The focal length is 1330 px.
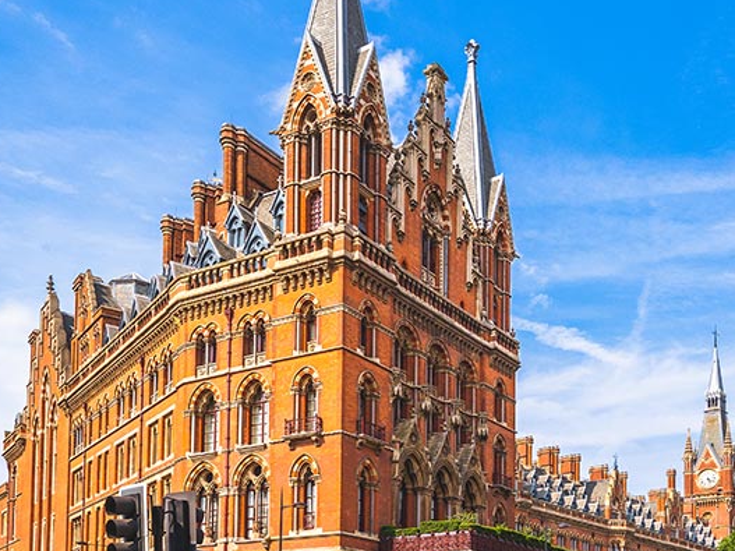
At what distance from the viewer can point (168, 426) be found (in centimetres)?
6593

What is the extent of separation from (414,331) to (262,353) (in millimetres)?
7465

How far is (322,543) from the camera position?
55.5m

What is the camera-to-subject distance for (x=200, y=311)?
208ft

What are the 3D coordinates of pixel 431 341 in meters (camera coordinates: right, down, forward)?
(3.11, 3.17, 64.44)

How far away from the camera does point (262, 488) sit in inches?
2333

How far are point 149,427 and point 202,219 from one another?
11.5 m

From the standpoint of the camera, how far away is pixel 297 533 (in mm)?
56549

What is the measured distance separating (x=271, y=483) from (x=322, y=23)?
70.7 ft

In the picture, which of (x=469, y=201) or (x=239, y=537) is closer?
(x=239, y=537)

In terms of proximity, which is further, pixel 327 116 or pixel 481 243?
pixel 481 243

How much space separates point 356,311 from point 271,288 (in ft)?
15.0

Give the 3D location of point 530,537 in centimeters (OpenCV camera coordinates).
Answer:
(763, 1227, 6188)

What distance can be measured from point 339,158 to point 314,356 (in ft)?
28.9

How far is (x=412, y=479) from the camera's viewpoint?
61459 mm

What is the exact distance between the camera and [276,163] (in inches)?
2978

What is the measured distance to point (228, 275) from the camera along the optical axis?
62.2 metres

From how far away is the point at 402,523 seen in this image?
199ft

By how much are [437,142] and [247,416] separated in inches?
694

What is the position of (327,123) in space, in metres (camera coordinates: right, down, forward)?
(-1.77, -6.72, 59.40)

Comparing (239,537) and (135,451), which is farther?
(135,451)
